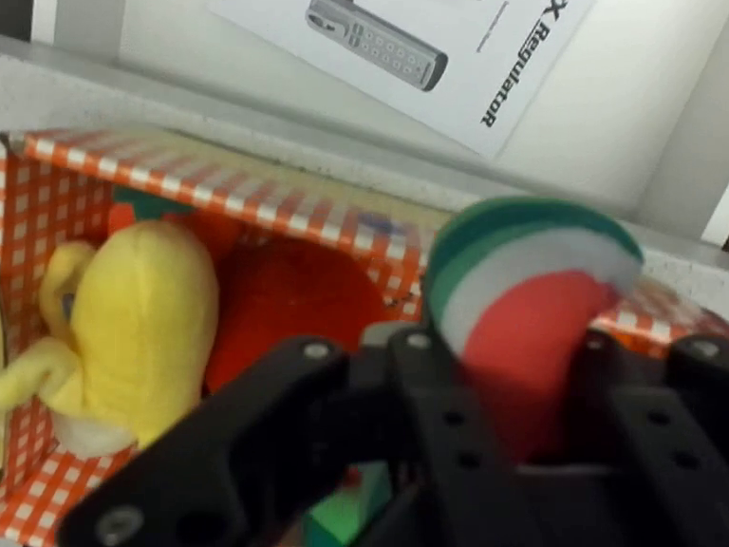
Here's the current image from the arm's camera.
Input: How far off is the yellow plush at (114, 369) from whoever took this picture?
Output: roughly 0.242 metres
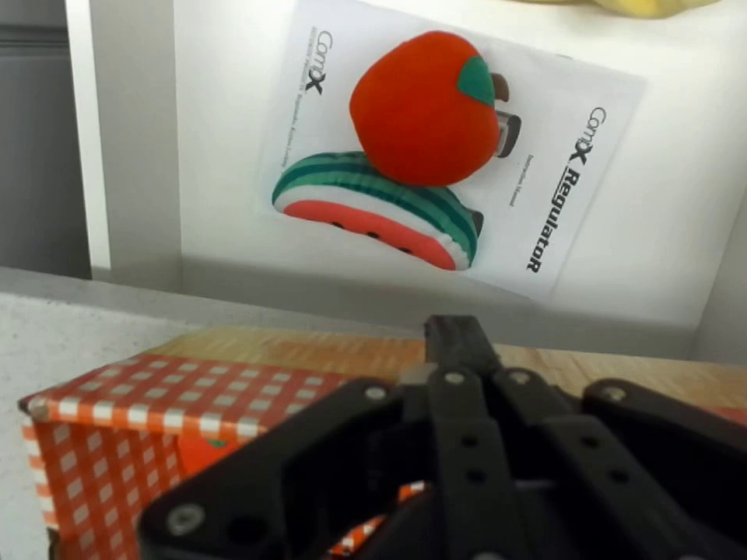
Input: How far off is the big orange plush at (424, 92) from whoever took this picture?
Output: roughly 0.283 metres
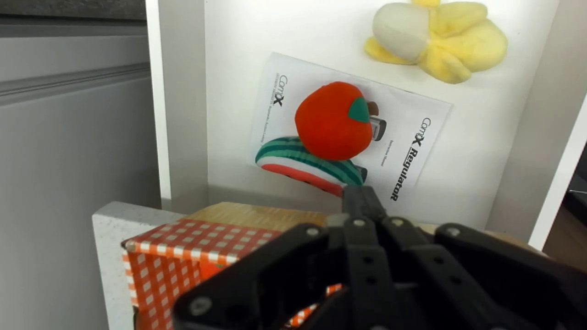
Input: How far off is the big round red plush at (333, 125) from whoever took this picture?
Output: roughly 0.325 metres
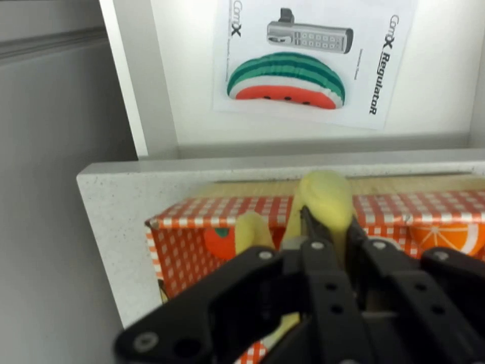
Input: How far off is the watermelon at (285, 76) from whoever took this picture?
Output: roughly 0.394 metres
